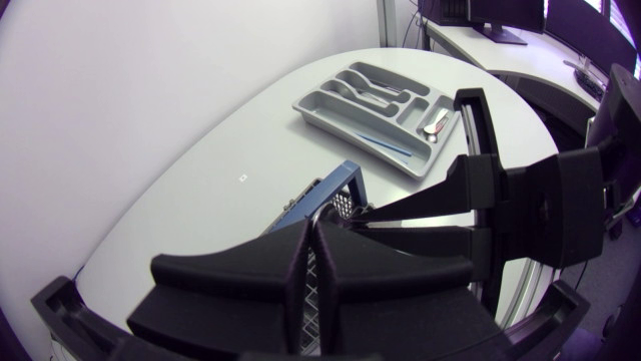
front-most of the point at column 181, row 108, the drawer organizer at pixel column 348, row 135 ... the drawer organizer at pixel column 348, row 135
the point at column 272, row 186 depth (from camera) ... 48.7 cm
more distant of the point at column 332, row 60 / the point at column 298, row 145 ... the point at column 332, row 60
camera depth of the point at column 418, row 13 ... 106.0 cm
